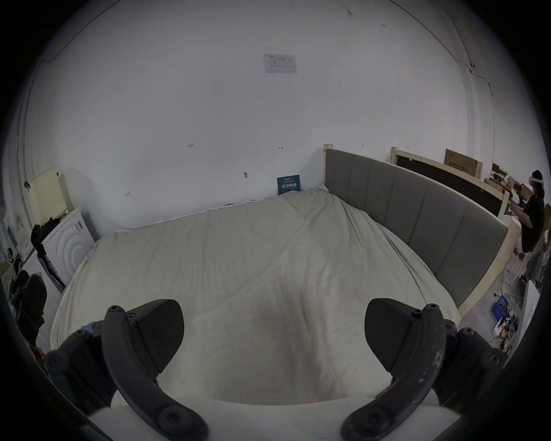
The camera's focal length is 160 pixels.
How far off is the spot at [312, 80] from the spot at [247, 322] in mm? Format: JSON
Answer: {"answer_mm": 1422}
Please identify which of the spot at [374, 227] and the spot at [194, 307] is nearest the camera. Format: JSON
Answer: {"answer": "spot at [194, 307]"}
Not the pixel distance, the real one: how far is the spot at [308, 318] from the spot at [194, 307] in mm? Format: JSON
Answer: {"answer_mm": 354}
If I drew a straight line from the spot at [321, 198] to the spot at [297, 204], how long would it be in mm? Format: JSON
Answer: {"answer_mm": 168}
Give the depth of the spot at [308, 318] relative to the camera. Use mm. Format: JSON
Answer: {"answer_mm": 393}
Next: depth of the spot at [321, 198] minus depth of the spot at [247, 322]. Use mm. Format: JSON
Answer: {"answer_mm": 622}
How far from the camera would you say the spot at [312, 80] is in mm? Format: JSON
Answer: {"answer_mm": 866}
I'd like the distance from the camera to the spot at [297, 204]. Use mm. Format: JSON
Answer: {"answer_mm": 988}
